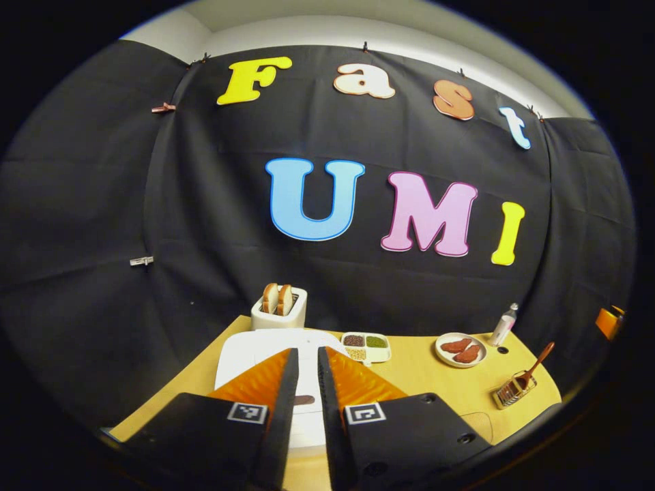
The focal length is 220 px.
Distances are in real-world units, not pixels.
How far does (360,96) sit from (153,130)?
80.3cm

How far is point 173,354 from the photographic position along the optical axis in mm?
712

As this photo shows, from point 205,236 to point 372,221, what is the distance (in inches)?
23.27

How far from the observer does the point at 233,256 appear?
72.0 cm

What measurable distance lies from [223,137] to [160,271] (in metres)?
0.648

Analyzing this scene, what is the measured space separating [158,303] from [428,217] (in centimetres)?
110.9

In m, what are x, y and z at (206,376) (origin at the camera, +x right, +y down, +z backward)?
(-0.295, 0.377, -0.390)

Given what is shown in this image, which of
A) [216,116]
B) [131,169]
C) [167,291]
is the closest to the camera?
[131,169]

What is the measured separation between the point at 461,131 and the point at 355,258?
0.694 meters

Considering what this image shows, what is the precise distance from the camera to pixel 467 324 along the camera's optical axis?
28.99 inches

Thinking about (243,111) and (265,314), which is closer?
(265,314)

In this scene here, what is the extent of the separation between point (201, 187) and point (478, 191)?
1013 millimetres

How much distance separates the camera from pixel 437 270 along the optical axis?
0.714 meters

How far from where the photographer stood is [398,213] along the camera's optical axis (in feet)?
2.243

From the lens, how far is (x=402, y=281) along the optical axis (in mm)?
726

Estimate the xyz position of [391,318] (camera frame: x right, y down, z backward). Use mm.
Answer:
(243, 307, -749)

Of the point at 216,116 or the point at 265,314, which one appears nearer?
the point at 265,314

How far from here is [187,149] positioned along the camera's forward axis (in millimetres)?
619

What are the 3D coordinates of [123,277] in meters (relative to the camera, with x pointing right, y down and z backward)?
(-0.742, 0.129, -0.529)

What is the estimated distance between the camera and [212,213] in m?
0.680

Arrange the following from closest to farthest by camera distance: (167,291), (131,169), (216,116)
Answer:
(131,169)
(216,116)
(167,291)

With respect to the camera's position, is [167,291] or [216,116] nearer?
[216,116]

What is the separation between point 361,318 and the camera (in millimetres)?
754
